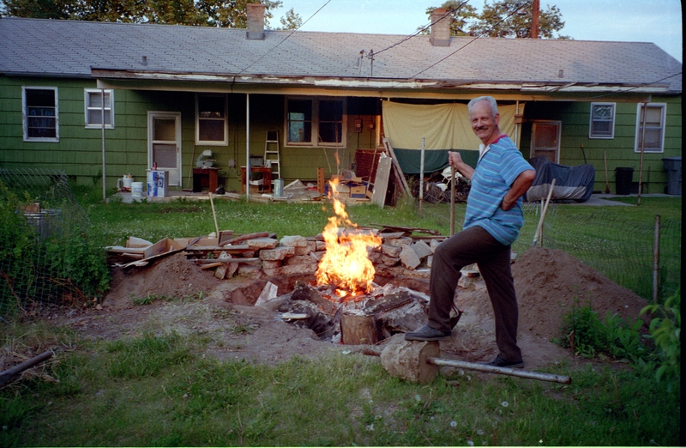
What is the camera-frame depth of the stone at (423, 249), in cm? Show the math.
Edges: (416, 241), (427, 256)
Real size across the view ≈ 24.9 cm
Apparent size = sqrt((427 - 416)^2 + (256 - 241)^2) = 19 px
Focal length ≈ 580 px
Depth = focal length * real size / apparent size = 580 * 24.9 / 19 = 760.1 cm
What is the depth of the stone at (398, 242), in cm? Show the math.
Edges: (384, 244), (412, 241)
Real size across the view ≈ 39.4 cm
Apparent size = sqrt((412 - 384)^2 + (244 - 241)^2) = 28 px
Depth = focal length * real size / apparent size = 580 * 39.4 / 28 = 816.1 cm
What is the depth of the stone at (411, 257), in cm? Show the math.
Edges: (401, 247), (416, 268)
Real size across the view ≈ 33.2 cm
Apparent size = sqrt((416 - 401)^2 + (268 - 247)^2) = 26 px
Depth = focal length * real size / apparent size = 580 * 33.2 / 26 = 740.6 cm
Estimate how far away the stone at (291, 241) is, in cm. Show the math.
Edges: (279, 242), (307, 241)
Real size across the view ≈ 38.0 cm
Apparent size = sqrt((307 - 279)^2 + (242 - 241)^2) = 28 px
Depth = focal length * real size / apparent size = 580 * 38.0 / 28 = 787.1 cm
